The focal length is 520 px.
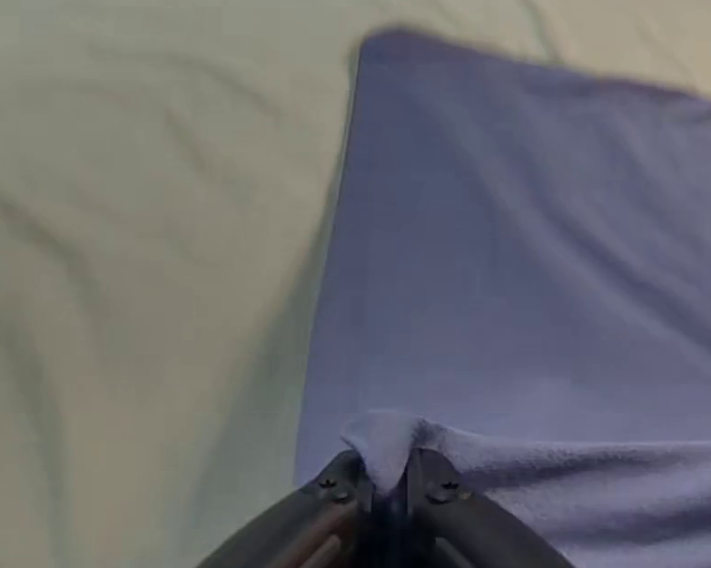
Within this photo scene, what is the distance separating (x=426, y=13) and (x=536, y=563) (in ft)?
1.725

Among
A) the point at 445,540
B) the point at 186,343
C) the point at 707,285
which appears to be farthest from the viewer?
the point at 707,285

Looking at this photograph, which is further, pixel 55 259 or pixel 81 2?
pixel 81 2

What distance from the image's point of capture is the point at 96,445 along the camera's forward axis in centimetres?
21.4

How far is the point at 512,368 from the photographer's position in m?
0.251

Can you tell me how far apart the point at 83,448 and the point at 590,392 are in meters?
0.249

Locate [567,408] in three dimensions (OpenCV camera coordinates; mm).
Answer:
(104, 64, 239)

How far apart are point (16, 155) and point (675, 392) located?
1.503 feet

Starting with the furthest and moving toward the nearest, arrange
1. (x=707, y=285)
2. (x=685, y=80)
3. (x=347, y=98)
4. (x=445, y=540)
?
(x=685, y=80), (x=347, y=98), (x=707, y=285), (x=445, y=540)

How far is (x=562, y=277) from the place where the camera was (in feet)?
0.938

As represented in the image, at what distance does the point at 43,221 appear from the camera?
11.26 inches

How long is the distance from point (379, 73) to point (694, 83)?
1.194 ft

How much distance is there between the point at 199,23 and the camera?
0.441 m

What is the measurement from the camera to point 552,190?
0.329 m

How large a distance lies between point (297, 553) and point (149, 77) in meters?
0.407

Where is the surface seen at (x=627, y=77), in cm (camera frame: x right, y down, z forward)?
(27.3, -20.7, 44.2)

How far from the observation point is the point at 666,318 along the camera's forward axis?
0.272 meters

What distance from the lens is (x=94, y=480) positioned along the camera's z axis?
8.05 inches

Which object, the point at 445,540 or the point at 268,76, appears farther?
the point at 268,76

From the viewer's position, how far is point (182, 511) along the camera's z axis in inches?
7.96

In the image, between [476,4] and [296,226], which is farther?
[476,4]

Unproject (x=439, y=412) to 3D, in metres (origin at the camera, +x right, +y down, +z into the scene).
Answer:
(0.039, 0.061, 0.236)

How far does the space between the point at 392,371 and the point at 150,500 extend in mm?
128
